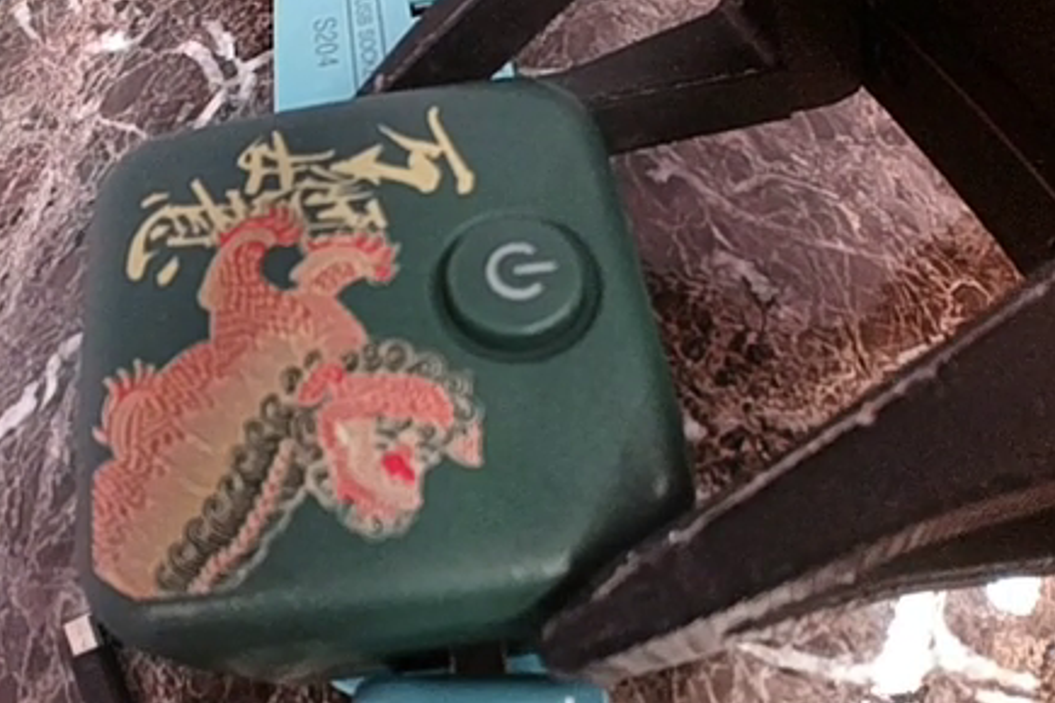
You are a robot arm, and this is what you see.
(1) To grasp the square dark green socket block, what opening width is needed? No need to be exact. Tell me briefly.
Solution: Around 5cm, I'd say.
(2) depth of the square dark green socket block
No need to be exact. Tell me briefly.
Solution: About 7cm.
